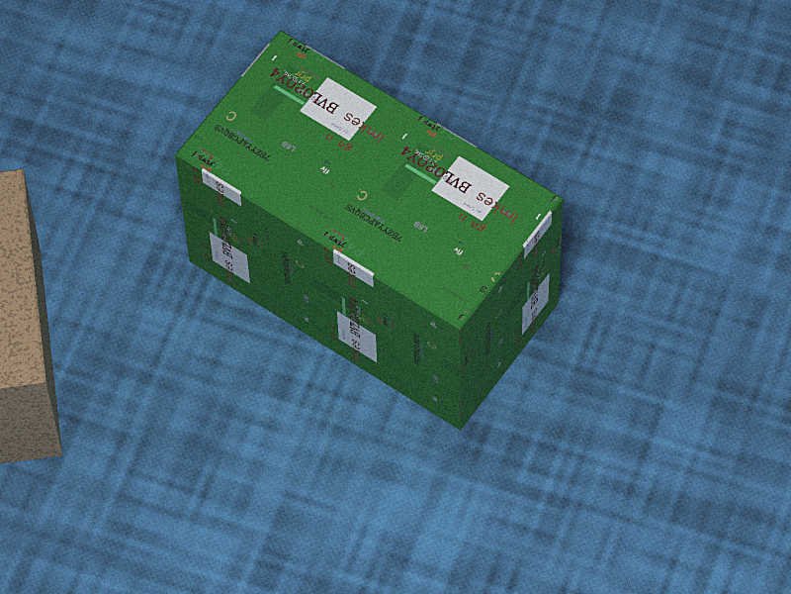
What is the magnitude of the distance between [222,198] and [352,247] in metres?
0.053

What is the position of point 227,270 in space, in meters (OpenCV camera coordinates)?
(-0.060, -0.009, 1.301)

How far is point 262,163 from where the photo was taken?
1247mm

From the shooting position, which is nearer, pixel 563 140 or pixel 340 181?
pixel 340 181

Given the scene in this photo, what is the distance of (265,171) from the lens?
1.245 m

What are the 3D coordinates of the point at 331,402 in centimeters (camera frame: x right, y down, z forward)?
(-2.3, 3.7, 129.0)

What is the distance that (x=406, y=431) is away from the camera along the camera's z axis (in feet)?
4.212

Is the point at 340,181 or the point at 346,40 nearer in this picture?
the point at 340,181

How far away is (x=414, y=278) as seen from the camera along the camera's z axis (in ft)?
4.017

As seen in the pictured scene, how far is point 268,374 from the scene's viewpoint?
129.5cm

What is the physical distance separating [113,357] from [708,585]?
0.228m

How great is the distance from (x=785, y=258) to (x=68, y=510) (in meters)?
0.273

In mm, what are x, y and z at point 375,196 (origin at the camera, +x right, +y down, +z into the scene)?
(-7, -34, 1240)

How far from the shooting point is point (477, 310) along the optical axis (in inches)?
48.07

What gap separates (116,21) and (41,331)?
0.171m

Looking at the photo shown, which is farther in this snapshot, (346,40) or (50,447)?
(346,40)

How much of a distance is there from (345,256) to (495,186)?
58mm

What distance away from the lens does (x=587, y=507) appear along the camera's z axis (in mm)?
1269

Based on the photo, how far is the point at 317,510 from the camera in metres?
1.270

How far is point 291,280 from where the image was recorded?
127.3 centimetres

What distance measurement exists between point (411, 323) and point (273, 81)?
10.0 centimetres
